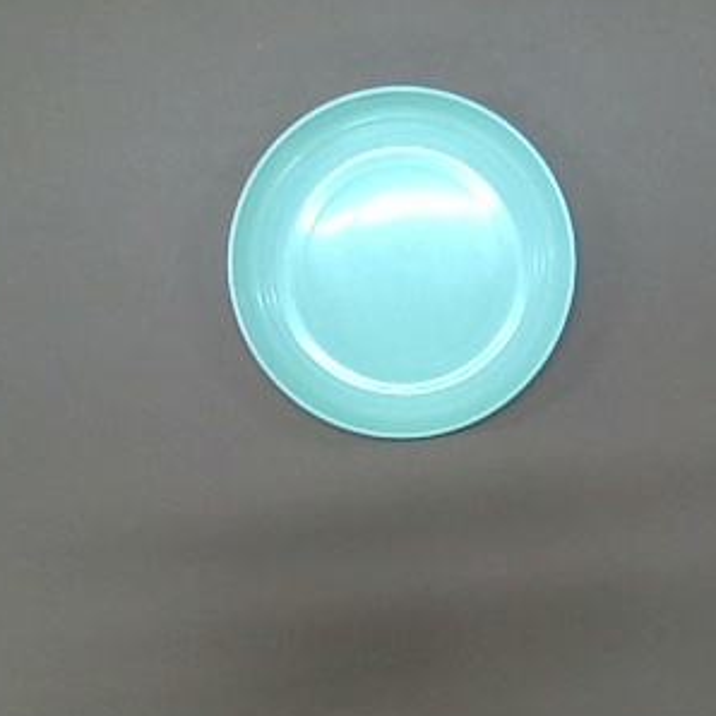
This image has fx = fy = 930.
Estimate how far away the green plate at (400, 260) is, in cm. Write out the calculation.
True size ≈ 19.8 cm
Edge pixels: (278, 139), (525, 385)
Size in pixels = √((525 - 278)² + (385 - 139)²) = 349 px
Depth = focal length · true size / size in pixels = 930 · 19.8 / 349 = 52.8 cm
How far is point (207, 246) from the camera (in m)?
0.553
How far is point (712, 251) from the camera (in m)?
0.546
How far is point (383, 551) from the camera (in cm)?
57.3
